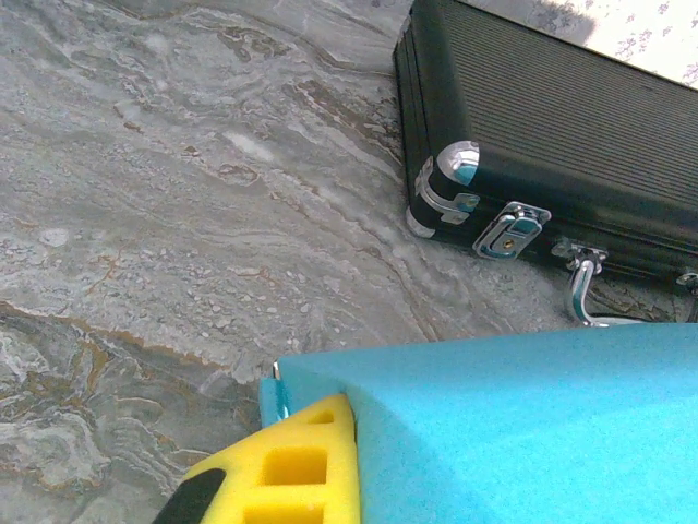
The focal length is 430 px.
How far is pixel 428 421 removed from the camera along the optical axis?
0.229 ft

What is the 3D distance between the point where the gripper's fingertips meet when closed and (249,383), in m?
0.095

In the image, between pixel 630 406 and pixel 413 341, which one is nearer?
pixel 630 406

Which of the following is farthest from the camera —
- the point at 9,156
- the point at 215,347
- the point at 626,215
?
the point at 626,215

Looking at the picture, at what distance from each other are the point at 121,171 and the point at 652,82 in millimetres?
410

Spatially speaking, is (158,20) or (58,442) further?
(158,20)

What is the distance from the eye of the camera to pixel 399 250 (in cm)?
24.5

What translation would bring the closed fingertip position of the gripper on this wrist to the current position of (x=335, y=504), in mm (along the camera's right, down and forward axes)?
(-4, -4, -38)

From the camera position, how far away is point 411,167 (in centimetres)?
25.6

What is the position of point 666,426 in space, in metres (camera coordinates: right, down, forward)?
(0.051, 0.027, 0.069)

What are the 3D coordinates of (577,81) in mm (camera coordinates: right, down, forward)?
(161, -131, 305)

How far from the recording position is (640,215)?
23.2 cm

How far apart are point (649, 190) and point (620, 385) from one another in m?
0.208

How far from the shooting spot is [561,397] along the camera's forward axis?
0.077m

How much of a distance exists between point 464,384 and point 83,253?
0.577 ft

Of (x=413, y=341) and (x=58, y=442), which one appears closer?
(x=58, y=442)

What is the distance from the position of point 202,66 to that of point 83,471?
9.93 inches

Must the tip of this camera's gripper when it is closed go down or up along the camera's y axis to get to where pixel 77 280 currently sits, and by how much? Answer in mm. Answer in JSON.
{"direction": "up", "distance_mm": 28}

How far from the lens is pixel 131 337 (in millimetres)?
172

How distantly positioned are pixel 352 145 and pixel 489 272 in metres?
0.122

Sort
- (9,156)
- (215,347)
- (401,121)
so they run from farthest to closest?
(401,121), (9,156), (215,347)

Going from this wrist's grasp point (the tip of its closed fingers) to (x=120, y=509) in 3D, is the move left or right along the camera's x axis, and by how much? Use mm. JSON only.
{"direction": "left", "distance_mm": 78}

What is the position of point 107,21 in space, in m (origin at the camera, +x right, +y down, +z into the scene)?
(-0.167, -0.163, 0.287)

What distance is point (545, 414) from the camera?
7.1 centimetres

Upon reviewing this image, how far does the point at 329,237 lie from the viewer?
23.5 centimetres

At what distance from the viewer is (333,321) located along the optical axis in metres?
0.205

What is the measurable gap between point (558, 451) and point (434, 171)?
0.174 meters
